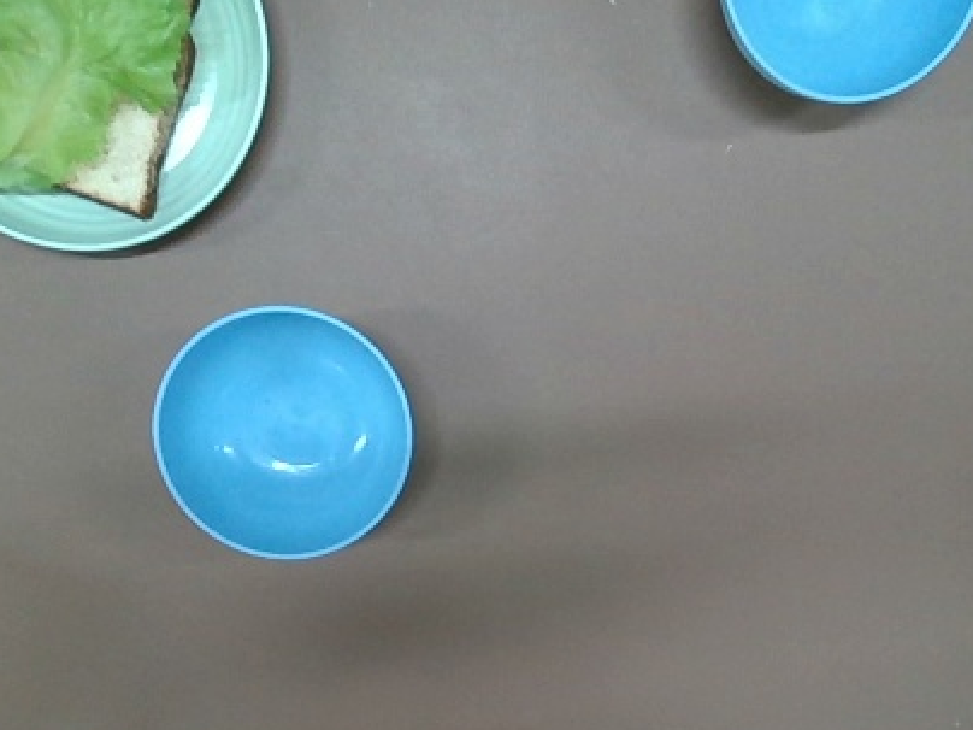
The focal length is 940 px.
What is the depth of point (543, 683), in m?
0.586
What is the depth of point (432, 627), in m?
0.572
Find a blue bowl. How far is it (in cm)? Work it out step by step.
Location: (282, 425)
Edge pixels: (152, 432), (410, 432)
Size in the image = 410 - 152 = 258 px
Actual size ≈ 13.2 cm
Depth = focal length · actual size / size in the image = 940 · 13.2 / 258 = 48.1 cm
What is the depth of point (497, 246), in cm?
52.2
